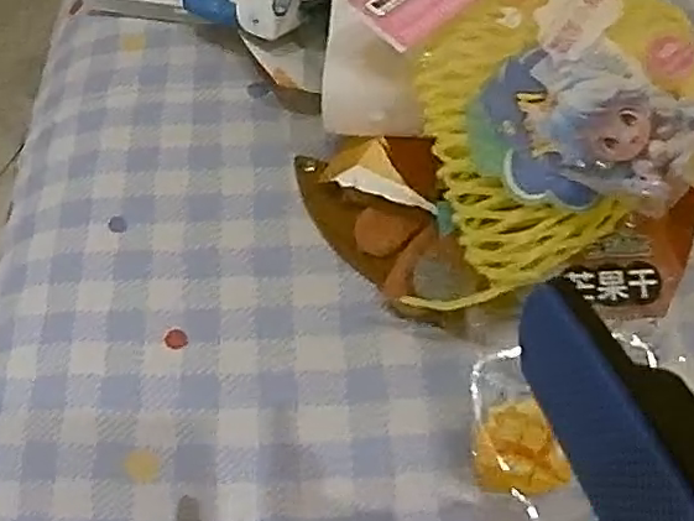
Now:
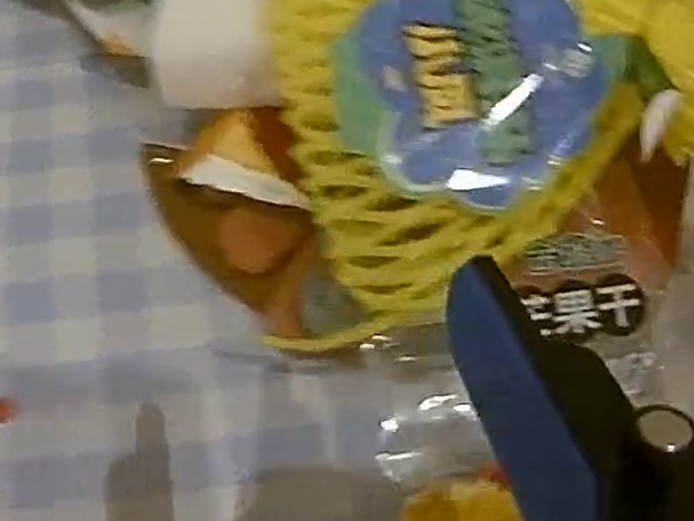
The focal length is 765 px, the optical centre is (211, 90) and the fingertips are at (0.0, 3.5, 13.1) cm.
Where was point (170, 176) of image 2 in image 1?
[319, 180]
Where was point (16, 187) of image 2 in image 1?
[193, 179]
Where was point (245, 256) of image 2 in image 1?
[370, 243]
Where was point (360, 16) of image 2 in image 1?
[485, 82]
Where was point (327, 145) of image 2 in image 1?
[460, 167]
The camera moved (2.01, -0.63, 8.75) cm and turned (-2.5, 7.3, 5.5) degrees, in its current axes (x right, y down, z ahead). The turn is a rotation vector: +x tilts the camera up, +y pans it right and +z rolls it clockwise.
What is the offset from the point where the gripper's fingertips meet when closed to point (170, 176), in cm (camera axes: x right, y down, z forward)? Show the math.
Same point in image 1: (319, 180)
Lens distortion: small
Corrected for the turn = (319, 180) rotated by (2.5, -7.3, -5.5) degrees = (227, 140)
Parallax in x = 227 - 170 = 57 px
Pixels from centre = 227 - 211 = 16 px
Depth = (focal length · move right - pixels from centre · move ahead) / parallax = (765 · 2.01 - 16 · 8.75) / 57 = (1537.65 - 140) / 57 = 1397.65 / 57 = 24.5 cm
Right of the camera = (x - centre x) · depth / focal length = (170 - 211) · 24.5 / 765 = -1.3 cm
Down from the camera = (y - centre y) · depth / focal length = (176 - 90) · 24.5 / 765 = 2.8 cm
From the fingertips = (right, down, depth) - fingertips = (-1.3, 2.8, 24.5) - (0.0, 3.5, 13.1) = (-1.3, -0.7, 11.4) cm
Between the fingers? no
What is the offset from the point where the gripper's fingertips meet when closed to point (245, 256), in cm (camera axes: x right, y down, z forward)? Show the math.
Same point in image 1: (370, 243)
Lens distortion: small
Corrected for the turn = (370, 243) rotated by (2.5, -7.3, -5.5) degrees = (282, 195)
Parallax in y = 195 - 256 = -61 px
Pixels from centre = 195 - 90 = 105 px
Depth = (focal length · move down - pixels from centre · move ahead) / parallax = (765 · (-0.63) - 105 · 8.75) / (-61) = (-481.95 - 918.75) / (-61) = -1400.7 / (-61) = 23.0 cm
Right of the camera = (x - centre x) · depth / focal length = (245 - 211) · 23.0 / 765 = 1.0 cm
Down from the camera = (y - centre y) · depth / focal length = (256 - 90) · 23.0 / 765 = 5.0 cm
From the fingertips = (right, down, depth) - fingertips = (1.0, 5.0, 23.0) - (0.0, 3.5, 13.1) = (1.0, 1.5, 9.9) cm
Between the fingers? no
